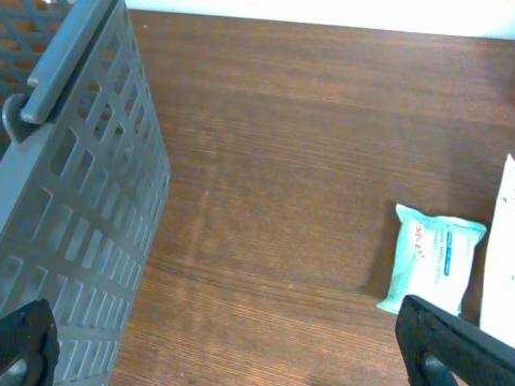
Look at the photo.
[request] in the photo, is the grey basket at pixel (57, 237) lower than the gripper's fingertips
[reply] No.
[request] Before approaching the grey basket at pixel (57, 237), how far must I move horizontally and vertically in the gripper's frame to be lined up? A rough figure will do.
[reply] Go 10 centimeters to the left and 4 centimeters down.
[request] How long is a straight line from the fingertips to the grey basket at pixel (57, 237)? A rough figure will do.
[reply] Distance is 14 centimeters.
